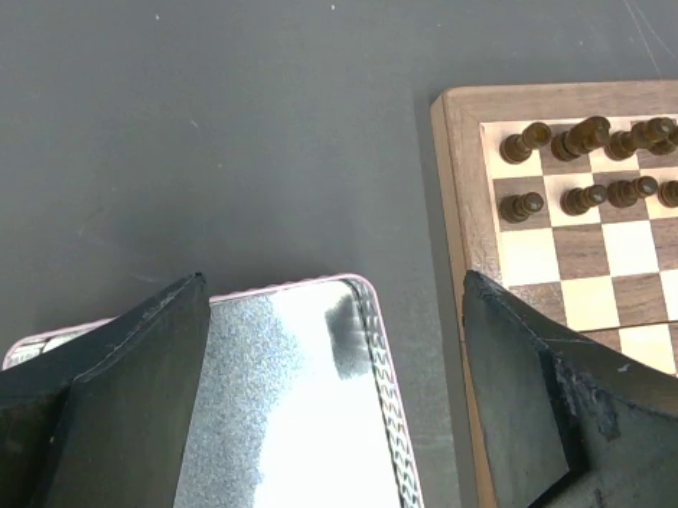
**Question:** What forward distance along the gripper's pointing direction separates the fingertips from the checked wooden board at <672, 286>?
**Answer:** 94 millimetres more.

**Question:** Relative to the gripper, how far over to the left or right is the checked wooden board at <672, 286>?
**Answer:** Around 193 millimetres right.

